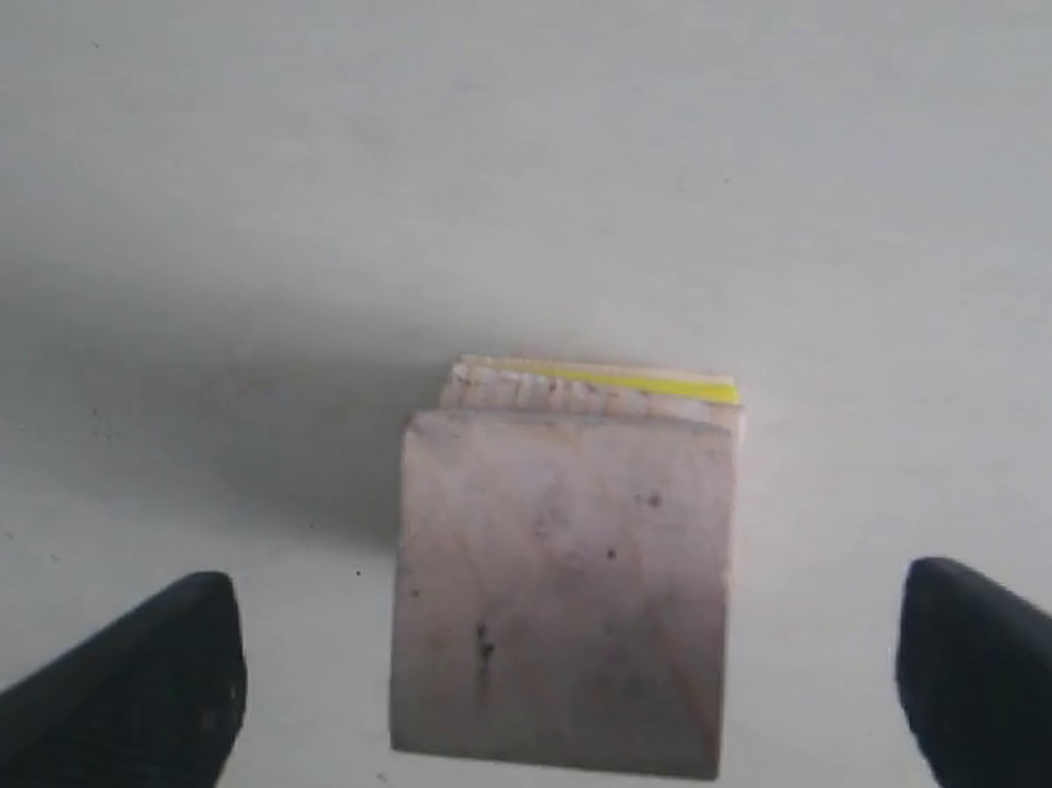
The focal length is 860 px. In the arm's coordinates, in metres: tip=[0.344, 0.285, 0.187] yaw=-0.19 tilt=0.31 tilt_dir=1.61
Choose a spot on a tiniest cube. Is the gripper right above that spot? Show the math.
Tiniest cube: at (560, 588)
Where the gripper would land: (571, 631)
Offset right in the image ~ -0.001 m
Offset up in the image ~ 0.010 m
Image right, in the arm's axes = (cos(yaw), sin(yaw)) = (cos(-0.19), sin(-0.19)) = (0.982, -0.189)
Image up, in the arm's axes = (-sin(yaw), cos(yaw)) = (0.189, 0.982)
Move = offset right * image right + offset up * image up = -0.001 * (0.982, -0.189) + 0.010 * (0.189, 0.982) = (0.001, 0.010) m
Goal = tip + move = (0.344, 0.285) + (0.001, 0.010) = (0.345, 0.295) m
Distance to move = sqrt(0.001**2 + 0.010**2) = 0.010 m
Lined up (within 0.02 m)? 0.010 < 0.02, so yes
